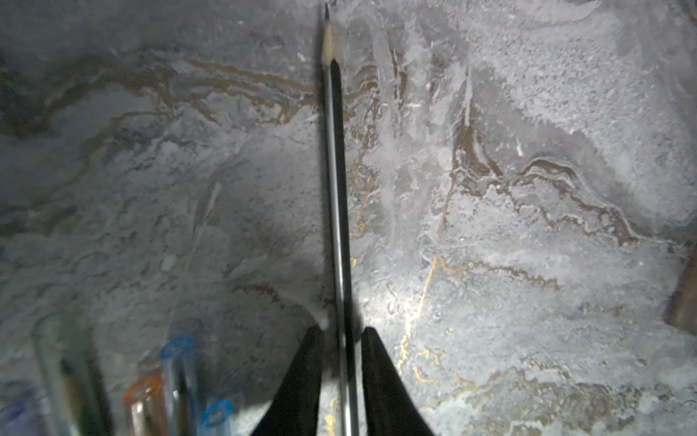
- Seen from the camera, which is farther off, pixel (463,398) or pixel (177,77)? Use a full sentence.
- Between pixel (463,398) and pixel (177,77), the greater distance from the camera belongs to pixel (463,398).
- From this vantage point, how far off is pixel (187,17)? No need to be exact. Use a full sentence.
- Pixel (187,17) sits 8cm from the camera.
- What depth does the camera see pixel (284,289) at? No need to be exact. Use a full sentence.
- Looking through the camera, pixel (284,289) is about 9cm away.
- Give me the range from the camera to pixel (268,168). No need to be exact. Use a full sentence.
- Pixel (268,168) lies at roughly 9cm from the camera.
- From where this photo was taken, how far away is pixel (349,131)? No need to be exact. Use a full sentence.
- Pixel (349,131) has a depth from the camera of 9cm.
